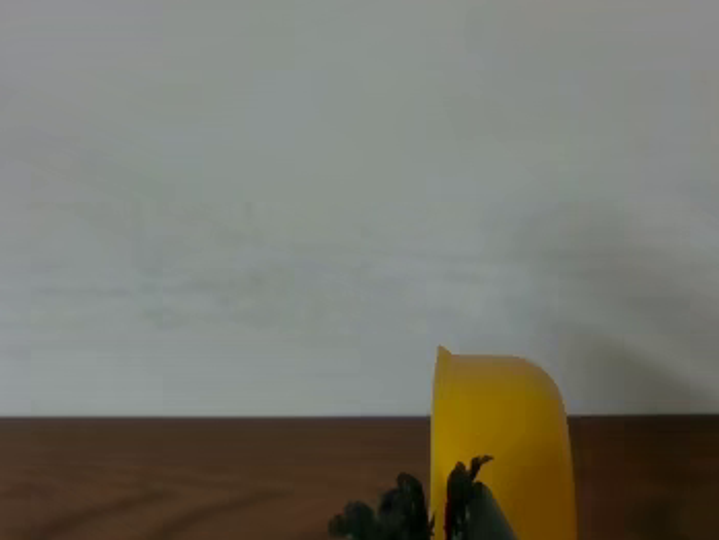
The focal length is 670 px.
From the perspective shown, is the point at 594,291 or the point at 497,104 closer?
the point at 497,104

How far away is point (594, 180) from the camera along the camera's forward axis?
349mm

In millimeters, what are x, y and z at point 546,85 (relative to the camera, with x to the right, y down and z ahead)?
(91, -89, 320)

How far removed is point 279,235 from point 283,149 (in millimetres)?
60

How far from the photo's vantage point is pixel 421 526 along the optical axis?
0.085 m

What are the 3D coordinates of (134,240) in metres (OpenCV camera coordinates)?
(-0.136, -0.018, 0.423)

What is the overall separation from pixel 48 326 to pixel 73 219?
0.112 meters

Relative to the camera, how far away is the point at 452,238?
38.7 centimetres

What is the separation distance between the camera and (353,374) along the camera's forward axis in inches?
18.97

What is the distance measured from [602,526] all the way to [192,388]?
0.313m

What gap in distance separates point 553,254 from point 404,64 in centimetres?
14.0

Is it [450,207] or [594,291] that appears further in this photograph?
[594,291]

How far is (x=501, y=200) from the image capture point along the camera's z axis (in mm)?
366

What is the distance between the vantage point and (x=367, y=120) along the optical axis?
34.6 centimetres

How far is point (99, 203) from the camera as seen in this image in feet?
1.334

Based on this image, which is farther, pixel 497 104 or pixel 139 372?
pixel 139 372

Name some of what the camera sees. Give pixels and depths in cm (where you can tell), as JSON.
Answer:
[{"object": "yellow scoop", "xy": [503, 475]}, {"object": "wall", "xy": [384, 145], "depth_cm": 35.4}]

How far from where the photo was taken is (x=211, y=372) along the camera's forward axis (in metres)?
0.502
